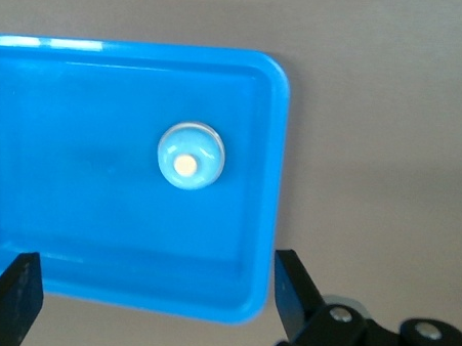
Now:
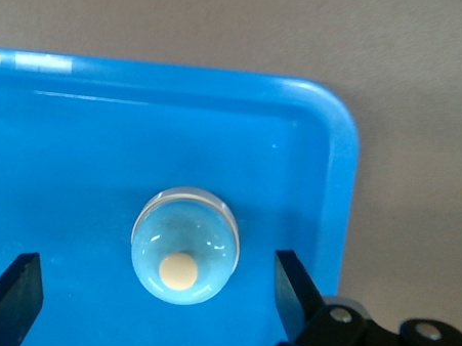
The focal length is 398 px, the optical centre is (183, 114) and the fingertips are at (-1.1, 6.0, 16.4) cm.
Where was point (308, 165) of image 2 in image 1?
[263, 105]
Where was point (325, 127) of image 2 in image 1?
[269, 80]
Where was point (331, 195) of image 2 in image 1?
[273, 120]
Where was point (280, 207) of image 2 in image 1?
[247, 132]
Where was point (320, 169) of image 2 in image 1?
[268, 106]
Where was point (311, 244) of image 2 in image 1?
[264, 153]
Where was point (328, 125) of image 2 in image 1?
[270, 78]
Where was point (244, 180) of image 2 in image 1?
[226, 117]
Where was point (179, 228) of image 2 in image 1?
[186, 141]
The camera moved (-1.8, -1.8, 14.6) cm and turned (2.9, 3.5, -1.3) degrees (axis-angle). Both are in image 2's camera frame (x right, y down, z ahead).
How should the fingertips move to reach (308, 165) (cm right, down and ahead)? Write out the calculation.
Same point in image 1: (263, 105)
Lens distortion: small
Corrected for the turn = (263, 105) rotated by (-2.9, -3.5, 1.3) degrees = (238, 127)
Shift in x = 238 - 308 = -70 px
Pixels from centre = 238 - 183 = 55 px
Depth = (focal length · move right - pixels from centre · move ahead) / shift = (398 · (-1.8) - 55 · 14.6) / (-70) = (-716.4 - 803) / (-70) = -1519.4 / (-70) = 21.7 cm
Right of the camera = (x - centre x) · depth / focal length = (308 - 183) · 21.7 / 398 = 6.8 cm
Down from the camera = (y - centre y) · depth / focal length = (165 - 114) · 21.7 / 398 = 2.8 cm
From the fingertips = (right, down, depth) - fingertips = (6.8, 2.8, 21.7) - (-1.1, 6.0, 16.4) = (7.9, -3.2, 5.3) cm
Between the fingers? no
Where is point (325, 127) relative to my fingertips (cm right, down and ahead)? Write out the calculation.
Same point in image 1: (269, 80)
Lens distortion: small
Corrected for the turn = (269, 80) rotated by (-2.9, -3.5, 1.3) degrees = (244, 102)
Shift in x = 244 - 325 = -81 px
Pixels from centre = 244 - 183 = 61 px
Depth = (focal length · move right - pixels from centre · move ahead) / shift = (398 · (-1.8) - 61 · 14.6) / (-81) = (-716.4 - 890.6) / (-81) = -1607 / (-81) = 19.8 cm
Right of the camera = (x - centre x) · depth / focal length = (325 - 183) · 19.8 / 398 = 7.1 cm
Down from the camera = (y - centre y) · depth / focal length = (127 - 114) · 19.8 / 398 = 0.6 cm
From the fingertips = (right, down, depth) - fingertips = (7.1, 0.6, 19.8) - (-1.1, 6.0, 16.4) = (8.2, -5.4, 3.4) cm
Between the fingers? no
